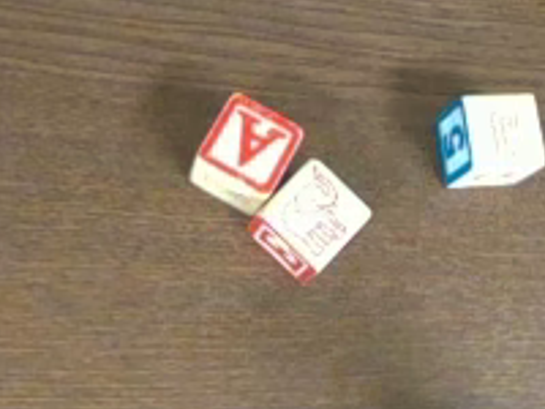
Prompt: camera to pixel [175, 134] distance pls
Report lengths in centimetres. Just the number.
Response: 34.9

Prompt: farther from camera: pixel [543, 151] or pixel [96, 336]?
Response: pixel [543, 151]

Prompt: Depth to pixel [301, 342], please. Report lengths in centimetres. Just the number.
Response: 33.7

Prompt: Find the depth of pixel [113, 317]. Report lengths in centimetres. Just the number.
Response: 32.6

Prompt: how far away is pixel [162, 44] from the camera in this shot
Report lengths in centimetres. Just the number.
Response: 35.8

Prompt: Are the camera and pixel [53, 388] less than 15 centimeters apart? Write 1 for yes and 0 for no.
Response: 0

